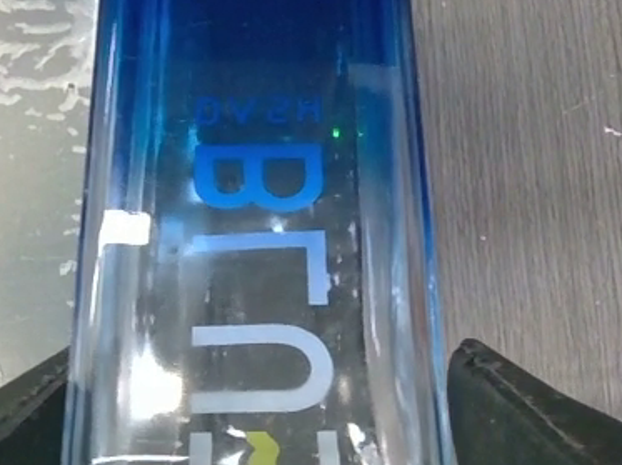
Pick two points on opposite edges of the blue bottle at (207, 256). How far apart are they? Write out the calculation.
Real size: about 5.9 cm
Edges: (82, 256), (432, 256)
Size in pixels = 432 - 82 = 350 px
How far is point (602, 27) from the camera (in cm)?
32.0
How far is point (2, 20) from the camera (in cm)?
39.6
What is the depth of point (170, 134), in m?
0.128
